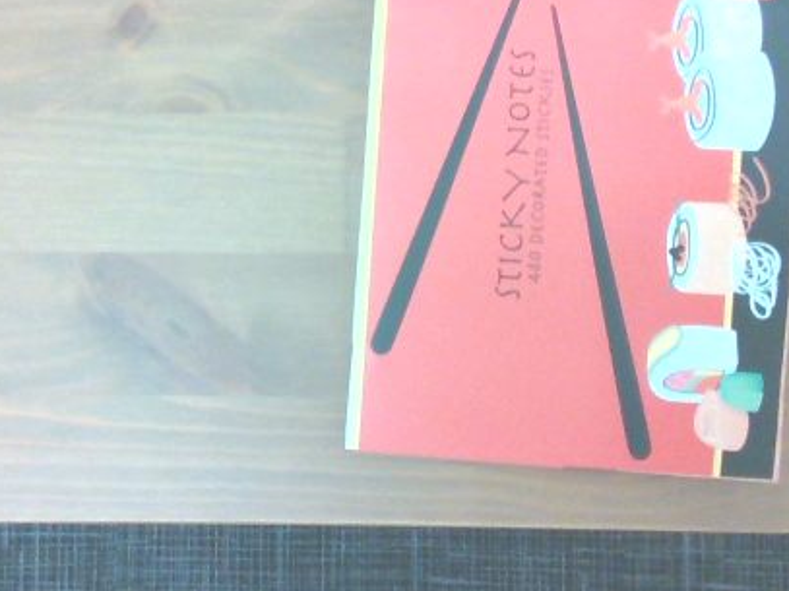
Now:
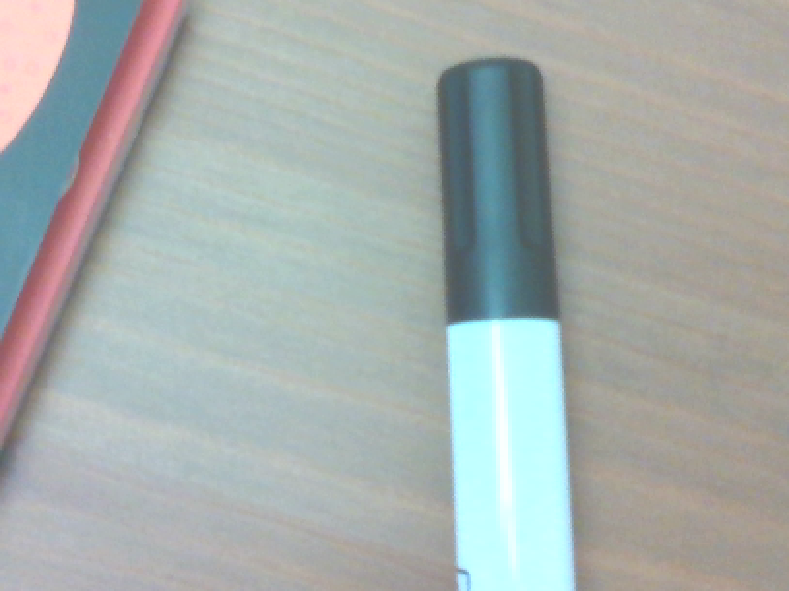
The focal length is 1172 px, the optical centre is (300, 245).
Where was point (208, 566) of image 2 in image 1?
out of view
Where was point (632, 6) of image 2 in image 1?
out of view
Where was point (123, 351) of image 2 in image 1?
out of view
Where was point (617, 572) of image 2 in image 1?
out of view
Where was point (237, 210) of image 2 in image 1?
out of view
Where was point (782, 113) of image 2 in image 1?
out of view
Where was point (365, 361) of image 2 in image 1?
out of view
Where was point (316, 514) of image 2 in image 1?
out of view
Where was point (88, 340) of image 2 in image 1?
out of view
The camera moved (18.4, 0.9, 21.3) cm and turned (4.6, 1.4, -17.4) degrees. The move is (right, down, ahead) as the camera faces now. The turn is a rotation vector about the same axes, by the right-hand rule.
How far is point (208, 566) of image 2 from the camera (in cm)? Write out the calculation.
In image 1: out of view, so can't triangulate
Depth by eye ≈ 15.8 cm
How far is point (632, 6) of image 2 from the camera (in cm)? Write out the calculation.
In image 1: out of view, so can't triangulate
Depth by eye ≈ 16.9 cm
